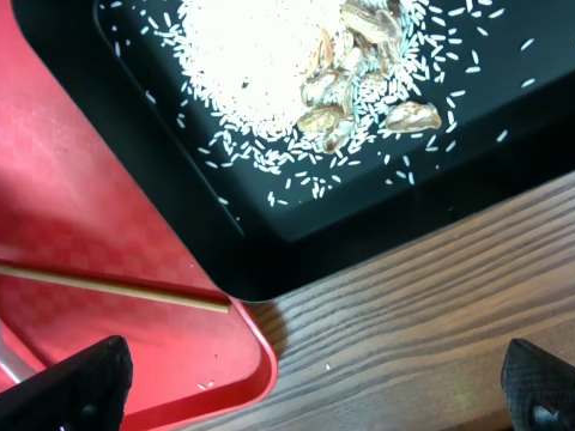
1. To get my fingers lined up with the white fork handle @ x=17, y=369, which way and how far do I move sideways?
Left: 25.2 cm
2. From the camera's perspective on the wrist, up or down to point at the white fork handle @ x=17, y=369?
Down
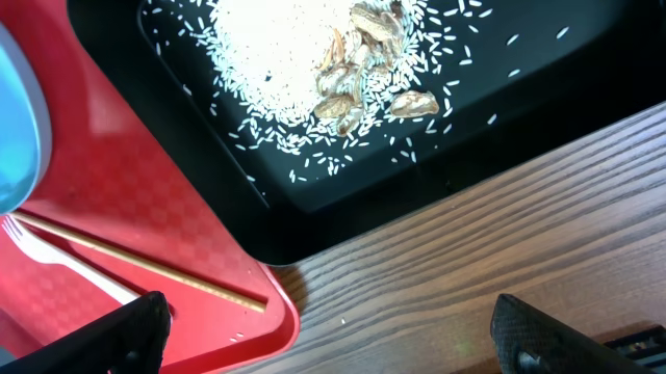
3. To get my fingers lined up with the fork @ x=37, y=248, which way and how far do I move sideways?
Left: 23.8 cm
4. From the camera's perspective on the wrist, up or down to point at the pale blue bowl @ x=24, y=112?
Up
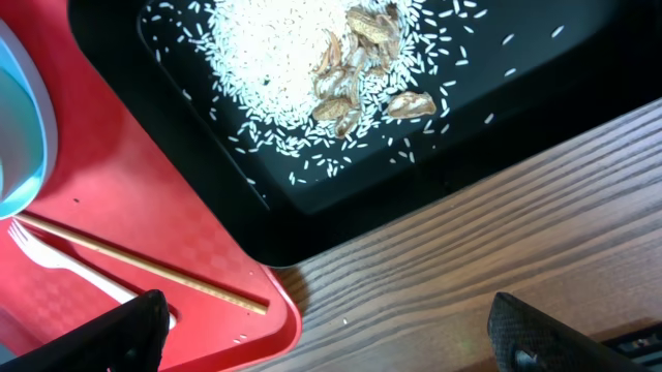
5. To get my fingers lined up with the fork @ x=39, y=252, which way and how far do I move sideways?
Left: 23.8 cm
